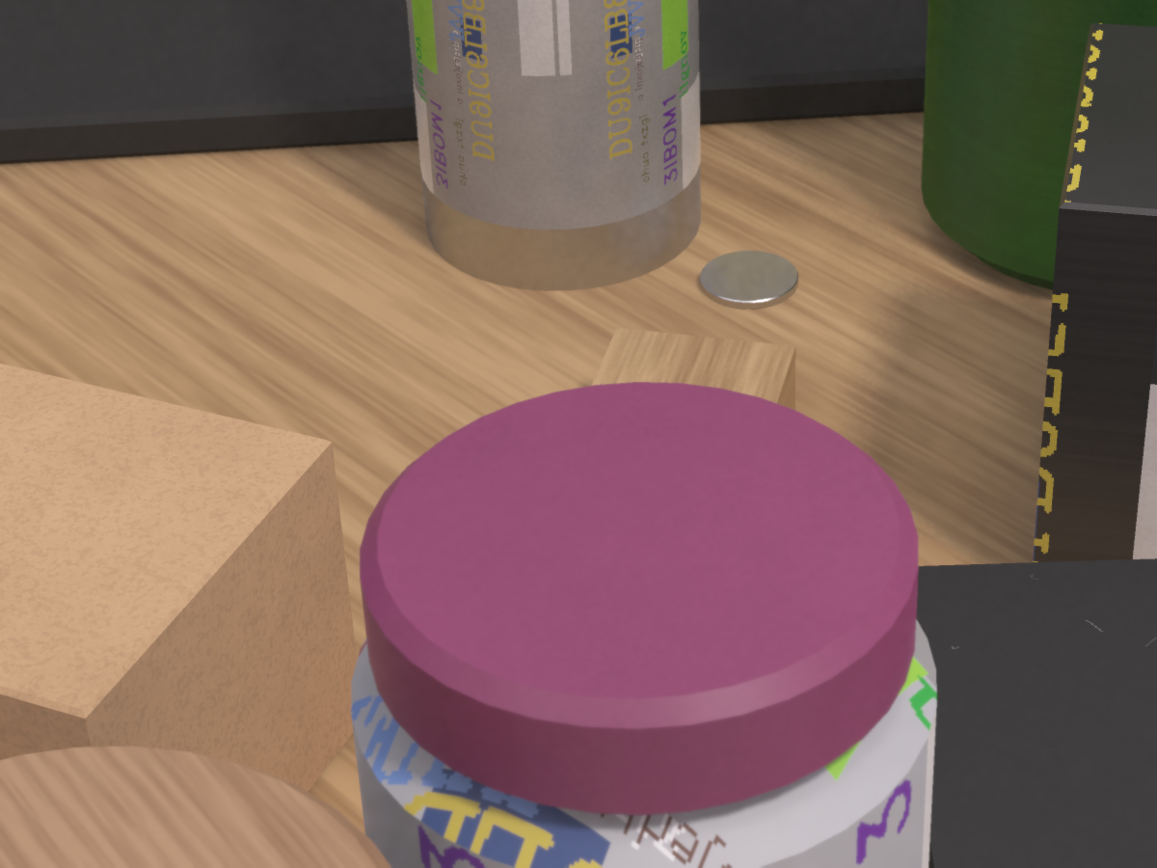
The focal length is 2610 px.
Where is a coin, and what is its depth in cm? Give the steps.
Position in the image: (749, 280)
Edges: (700, 280), (797, 280)
Apparent span = 797 - 700 = 97 px
Real span ~ 2.0 cm
Distance = focal length * real span / apparent span = 2610 * 2.0 / 97 = 53.8 cm
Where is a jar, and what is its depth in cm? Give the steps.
Position in the image: (644, 643)
Edges: (365, 624), (919, 624)
Apparent span = 919 - 365 = 554 px
Real span ~ 5.6 cm
Distance = focal length * real span / apparent span = 2610 * 5.6 / 554 = 26.4 cm
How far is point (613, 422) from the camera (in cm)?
28.5
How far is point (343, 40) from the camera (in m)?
0.62
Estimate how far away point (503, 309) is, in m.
0.55
